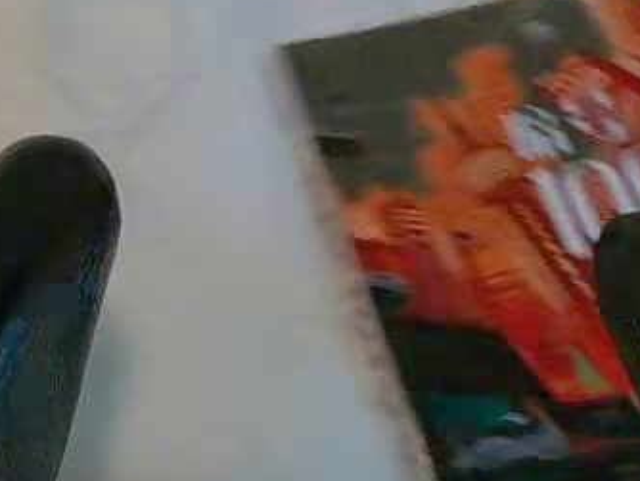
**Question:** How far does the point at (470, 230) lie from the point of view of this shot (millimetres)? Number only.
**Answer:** 203

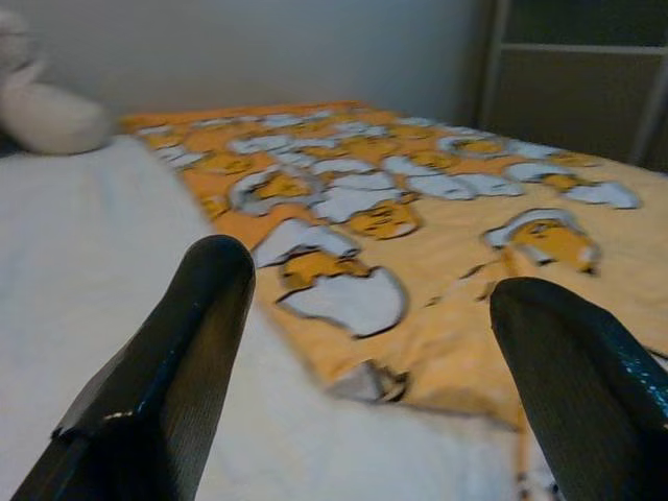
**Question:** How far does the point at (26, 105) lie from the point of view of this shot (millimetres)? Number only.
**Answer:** 891

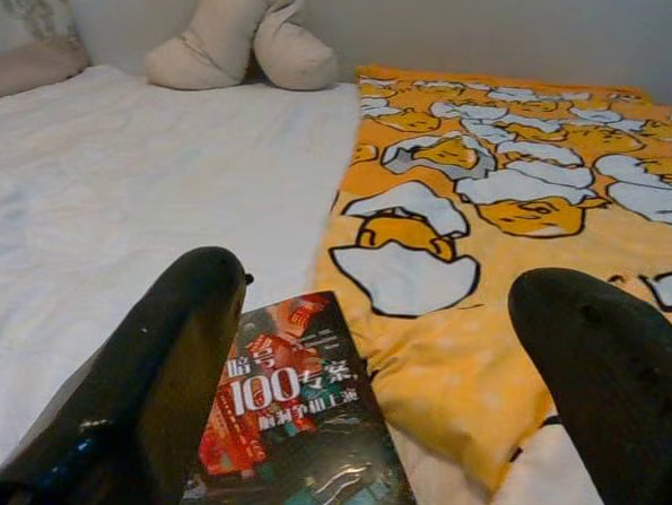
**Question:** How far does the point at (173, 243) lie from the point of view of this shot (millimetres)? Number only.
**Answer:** 482

